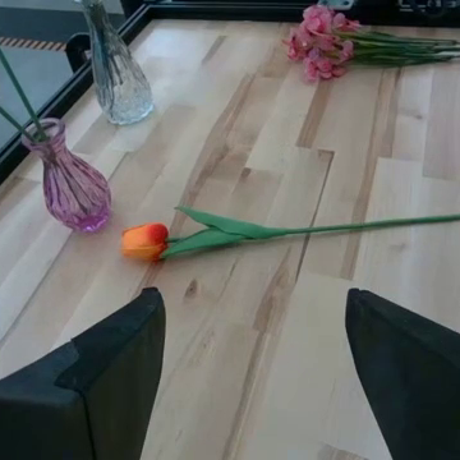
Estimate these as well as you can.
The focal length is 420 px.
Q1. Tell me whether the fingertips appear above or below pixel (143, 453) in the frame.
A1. above

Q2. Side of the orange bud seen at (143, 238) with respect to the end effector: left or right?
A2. left

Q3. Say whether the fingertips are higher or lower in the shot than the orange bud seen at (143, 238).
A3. lower

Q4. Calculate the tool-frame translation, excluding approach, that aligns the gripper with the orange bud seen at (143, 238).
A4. left 7.8 cm, down 7.4 cm

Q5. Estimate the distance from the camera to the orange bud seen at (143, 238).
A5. 36.7 cm

